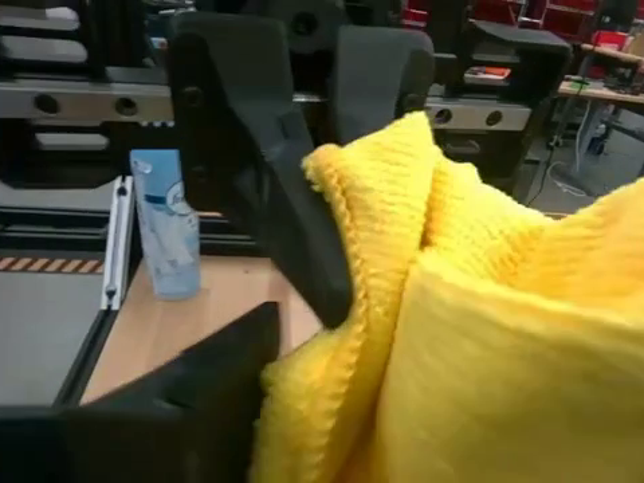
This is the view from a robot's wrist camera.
[request] Please determine how far apart the spot at (586,134) and the spot at (77,356) are. (in cm)
[reply] 376.5 centimeters
[request] how far away is the spot at (338,156) from the camera in this shot
(in cm)
[reply] 8.5 centimeters
[request] In terms of distance to the camera, which is greater: the spot at (586,134) or the spot at (228,366)?
[reply] the spot at (586,134)
[request] Report the depth value at the spot at (77,356). (in cm)
[reply] 41.8 centimeters
[request] Okay, the spot at (498,244) versus the spot at (20,44): which one's closer to the camera?
[reply] the spot at (498,244)
[request] what is distance of the spot at (299,43) to the camera
(in cm)
[reply] 11.9 centimeters
[request] what is distance between the spot at (498,244) and the spot at (299,43)
(in cm)
[reply] 7.8 centimeters
[request] Measure the spot at (228,366) to the spot at (338,156), straight line. (in cm)
[reply] 4.4 centimeters
